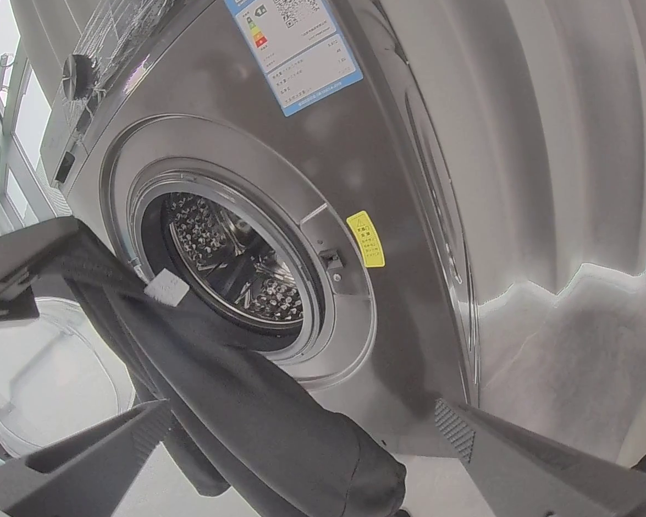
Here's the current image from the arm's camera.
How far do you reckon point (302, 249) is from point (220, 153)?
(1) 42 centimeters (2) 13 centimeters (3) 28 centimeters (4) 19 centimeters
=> 2
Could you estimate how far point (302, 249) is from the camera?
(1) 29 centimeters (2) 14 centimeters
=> 1
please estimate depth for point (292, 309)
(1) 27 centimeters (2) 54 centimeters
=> 2
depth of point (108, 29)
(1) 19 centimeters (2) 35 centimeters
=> 1
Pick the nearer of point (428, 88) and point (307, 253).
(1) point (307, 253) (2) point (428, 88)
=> 1
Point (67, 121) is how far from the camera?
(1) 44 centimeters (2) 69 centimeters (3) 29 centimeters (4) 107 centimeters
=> 3
